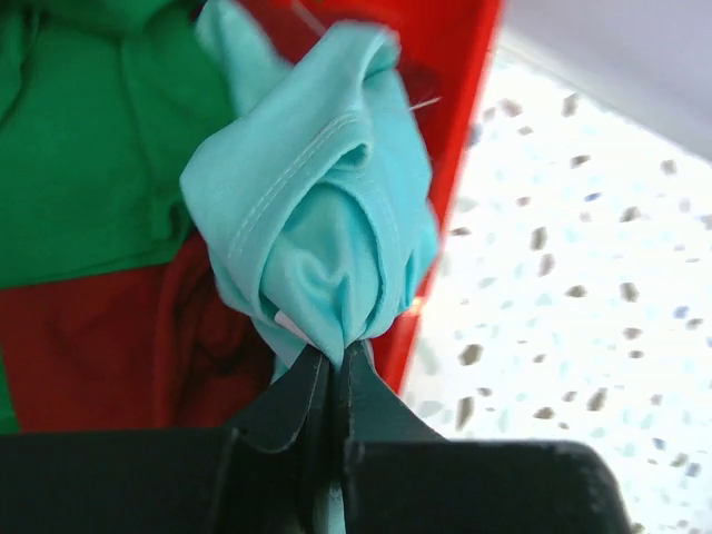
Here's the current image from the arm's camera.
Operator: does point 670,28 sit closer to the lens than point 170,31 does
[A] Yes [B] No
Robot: [B]
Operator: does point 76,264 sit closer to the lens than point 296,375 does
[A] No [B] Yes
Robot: [A]
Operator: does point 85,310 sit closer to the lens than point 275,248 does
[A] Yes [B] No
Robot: [B]
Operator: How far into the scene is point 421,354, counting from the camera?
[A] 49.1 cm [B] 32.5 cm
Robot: [B]
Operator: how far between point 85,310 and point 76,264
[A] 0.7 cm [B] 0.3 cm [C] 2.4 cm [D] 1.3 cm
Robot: [C]
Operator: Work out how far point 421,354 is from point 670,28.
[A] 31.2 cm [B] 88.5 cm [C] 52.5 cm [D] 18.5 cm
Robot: [A]
